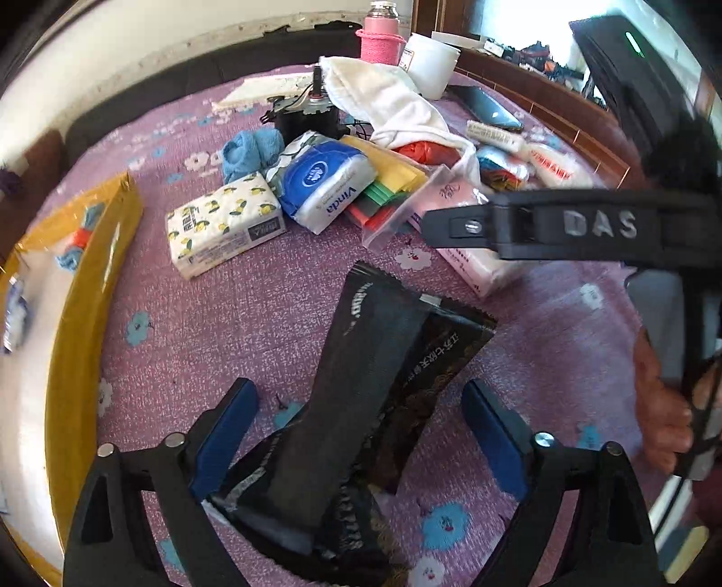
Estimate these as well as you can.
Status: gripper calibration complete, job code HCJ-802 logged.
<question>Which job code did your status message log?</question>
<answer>The job code logged was HCJ-802.</answer>
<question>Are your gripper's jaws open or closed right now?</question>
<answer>The gripper's jaws are open.</answer>
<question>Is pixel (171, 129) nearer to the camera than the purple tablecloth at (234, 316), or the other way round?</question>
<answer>the purple tablecloth at (234, 316)</answer>
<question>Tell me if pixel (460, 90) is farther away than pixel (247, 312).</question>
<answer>yes</answer>
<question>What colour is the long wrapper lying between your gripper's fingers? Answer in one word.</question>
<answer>Black</answer>
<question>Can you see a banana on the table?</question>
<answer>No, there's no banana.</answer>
